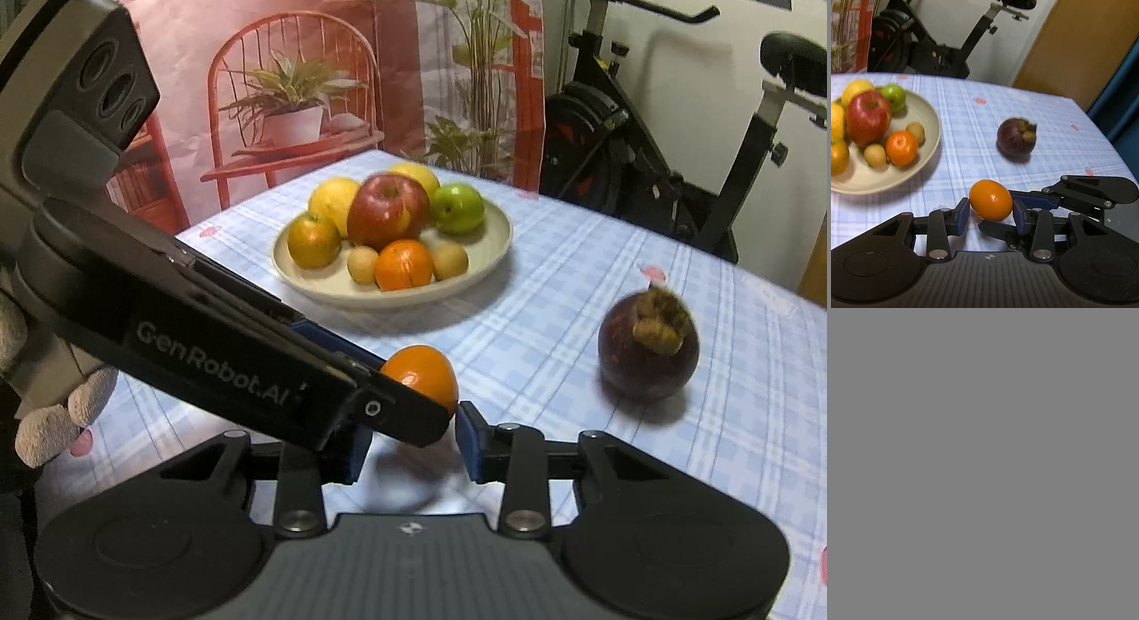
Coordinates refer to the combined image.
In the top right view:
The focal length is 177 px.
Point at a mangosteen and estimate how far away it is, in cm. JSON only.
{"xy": [1016, 137], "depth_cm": 23.6}
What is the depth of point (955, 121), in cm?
28.0
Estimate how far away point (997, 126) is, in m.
0.309
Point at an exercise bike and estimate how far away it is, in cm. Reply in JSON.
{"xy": [950, 49], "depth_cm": 82.4}
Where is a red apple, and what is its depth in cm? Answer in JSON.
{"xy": [868, 117], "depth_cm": 15.2}
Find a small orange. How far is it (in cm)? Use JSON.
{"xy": [991, 200], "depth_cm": 14.2}
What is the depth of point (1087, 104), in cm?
60.3
